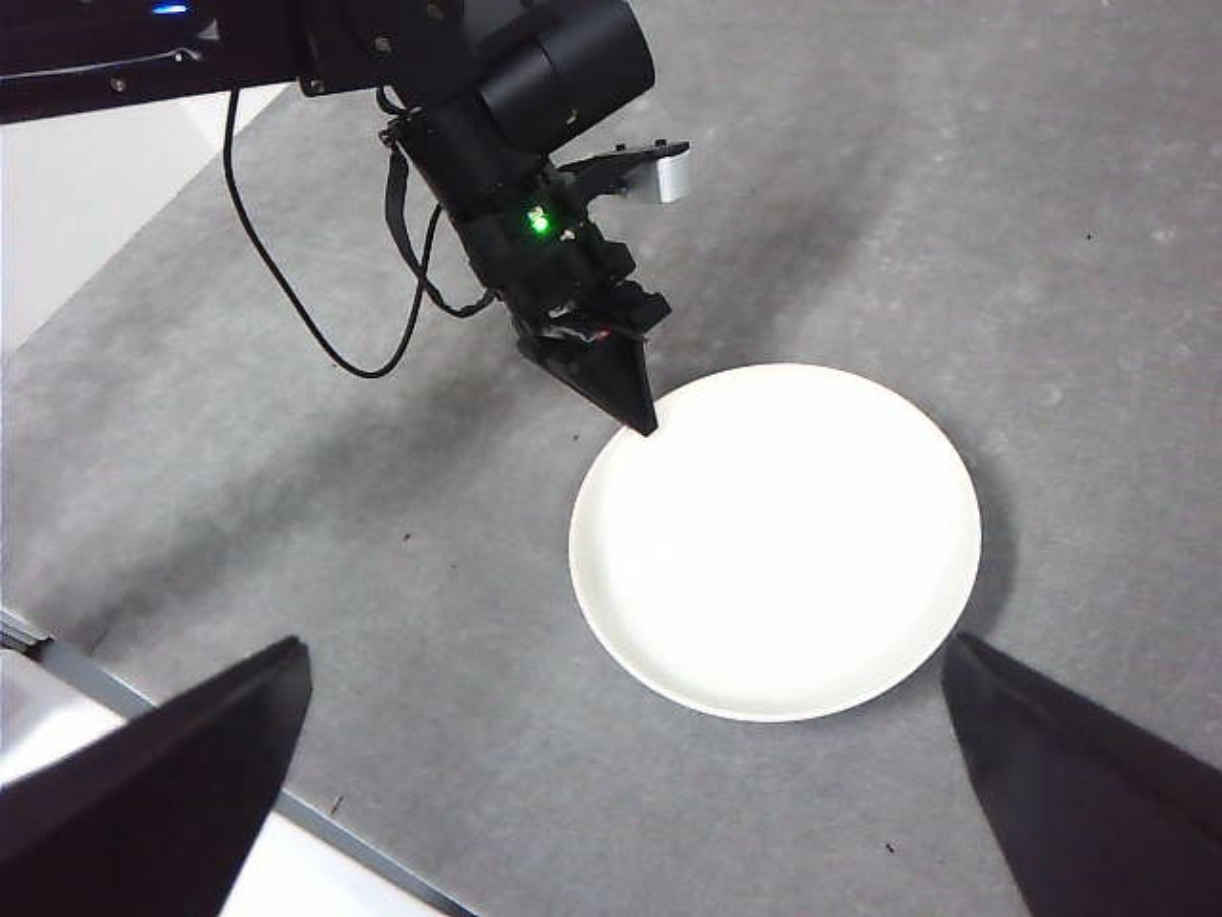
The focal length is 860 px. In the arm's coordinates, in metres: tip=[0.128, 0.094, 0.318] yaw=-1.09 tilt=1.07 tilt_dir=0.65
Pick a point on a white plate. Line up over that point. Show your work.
White plate: pixel (774, 535)
Where the gripper would land: below the picture
Gap right in the picture ≈ -0.003 m
Gap up in the picture ≈ 0.204 m
Picture right, in the arm's axes = (cos(yaw), sin(yaw)) = (cos(-1.09), sin(-1.09)) = (0.462, -0.887)
Picture up, in the arm's axes = (-sin(yaw), cos(yaw)) = (0.887, 0.462)
Move = gap right × picture right + gap up × picture up = -0.003 × (0.462, -0.887) + 0.204 × (0.887, 0.462) = (0.180, 0.097) m
Target = tip + move = (0.128, 0.094) + (0.180, 0.097) = (0.308, 0.191) m
Distance to move = √(0.180² + 0.097²) = 0.204 m
Already lined up (within 0.02 m)? 0.204 ≥ 0.02, so no
